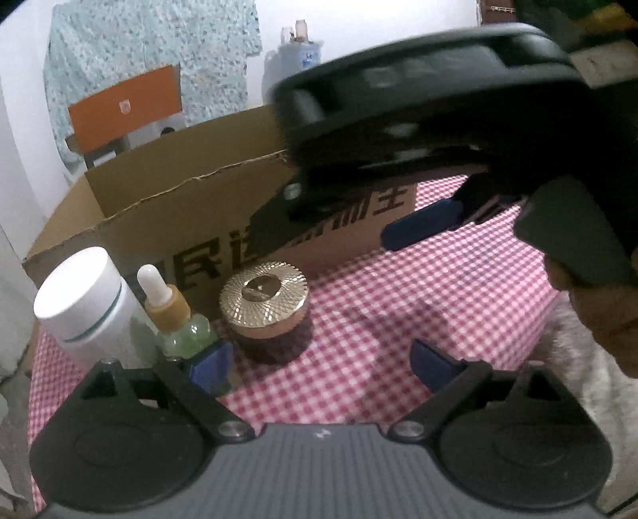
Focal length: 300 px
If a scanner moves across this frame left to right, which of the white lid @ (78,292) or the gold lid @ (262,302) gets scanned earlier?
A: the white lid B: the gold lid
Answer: A
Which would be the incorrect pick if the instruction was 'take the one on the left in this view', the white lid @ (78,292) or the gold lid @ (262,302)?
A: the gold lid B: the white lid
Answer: A
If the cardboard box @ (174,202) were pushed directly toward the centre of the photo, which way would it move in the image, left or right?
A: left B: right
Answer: B
